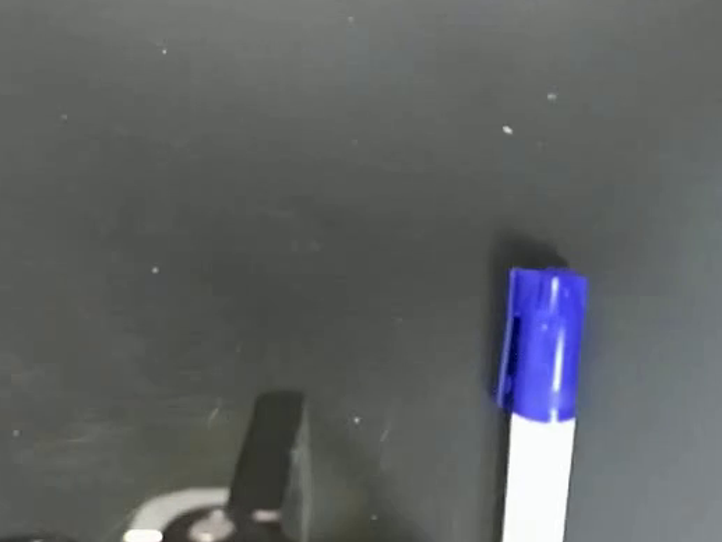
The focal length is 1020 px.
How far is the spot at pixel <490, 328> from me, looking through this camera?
26.5 centimetres

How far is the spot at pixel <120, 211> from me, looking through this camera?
26.2 centimetres

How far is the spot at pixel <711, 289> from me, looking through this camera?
25.9 centimetres

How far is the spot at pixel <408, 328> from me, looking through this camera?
26.6 centimetres

